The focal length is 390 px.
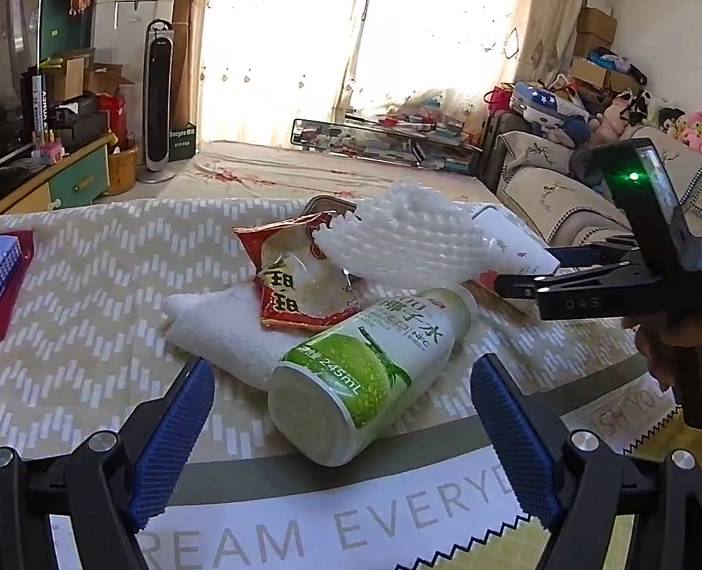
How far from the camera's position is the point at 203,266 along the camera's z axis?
0.957 ft

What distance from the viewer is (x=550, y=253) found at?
329 mm

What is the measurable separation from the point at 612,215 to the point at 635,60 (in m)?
1.57

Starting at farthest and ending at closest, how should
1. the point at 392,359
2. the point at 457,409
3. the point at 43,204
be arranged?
the point at 43,204, the point at 457,409, the point at 392,359

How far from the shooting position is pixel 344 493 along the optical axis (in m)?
0.17

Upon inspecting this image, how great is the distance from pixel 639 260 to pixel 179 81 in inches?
110.66

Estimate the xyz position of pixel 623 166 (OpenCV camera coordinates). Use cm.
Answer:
(16.4, -6.8, 18.3)

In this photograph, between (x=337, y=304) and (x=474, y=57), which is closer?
(x=337, y=304)

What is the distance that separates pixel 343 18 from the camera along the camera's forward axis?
228.0cm

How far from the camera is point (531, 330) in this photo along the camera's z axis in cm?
30.8

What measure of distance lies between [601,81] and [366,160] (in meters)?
1.80

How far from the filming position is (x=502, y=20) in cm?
229.8

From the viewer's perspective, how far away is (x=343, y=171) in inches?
86.43

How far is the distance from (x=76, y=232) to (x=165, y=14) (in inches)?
96.32

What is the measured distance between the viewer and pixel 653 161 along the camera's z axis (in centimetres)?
17.7

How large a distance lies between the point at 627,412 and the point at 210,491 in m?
0.30

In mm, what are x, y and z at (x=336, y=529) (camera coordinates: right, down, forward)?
(-6, 113, 154)

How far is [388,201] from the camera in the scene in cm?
21.1

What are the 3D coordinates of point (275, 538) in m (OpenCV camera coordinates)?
(-0.032, 0.113, 0.144)

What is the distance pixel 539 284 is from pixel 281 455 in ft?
0.67

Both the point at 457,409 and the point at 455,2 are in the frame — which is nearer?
the point at 457,409

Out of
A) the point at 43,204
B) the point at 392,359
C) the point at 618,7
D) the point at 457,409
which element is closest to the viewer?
the point at 392,359

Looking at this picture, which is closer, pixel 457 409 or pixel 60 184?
pixel 457 409
